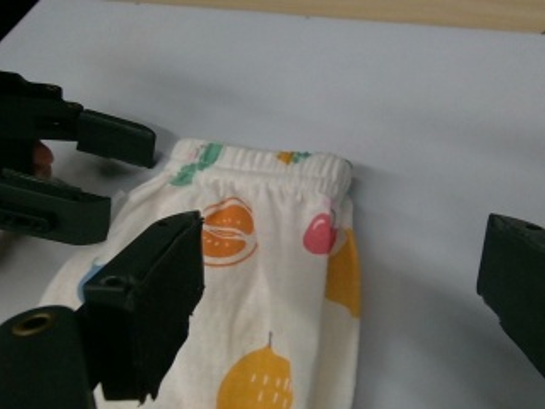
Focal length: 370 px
### For my depth test, please say which of point [45, 31] and point [537, 278] is the farther object. Tell me briefly.
Point [45, 31].

### I want to know how far point [266, 205] is from point [53, 218]. Roughly is fine. Tell me briefly.
About 88 millimeters, straight-line.

### Quick check: how far is point [184, 121] from point [45, 31]? Roughly is fine. Tell me briefly.
That's roughly 298 millimeters.

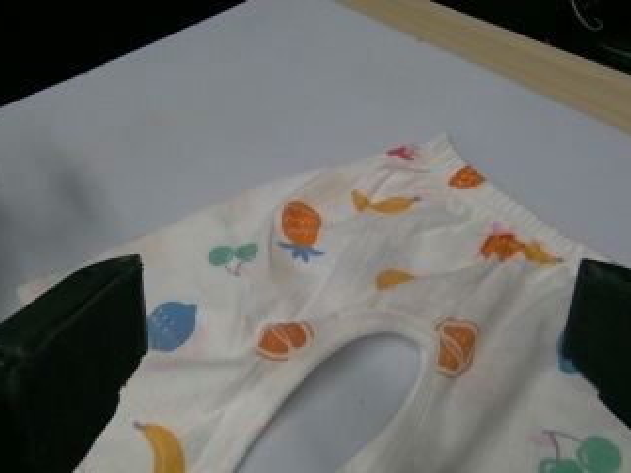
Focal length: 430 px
### For my depth test, please say which of point [85, 154] and point [160, 444] is the farther object. Tell me briefly.
Point [85, 154].

### I want to know how far point [85, 154] is from point [231, 306]. Roughly is fine. Tell me briefly.
About 200 millimeters, straight-line.

### Quick check: how far is point [215, 140] from point [322, 182]? Roughly is fine. Tell me briefly.
That's roughly 102 millimeters.

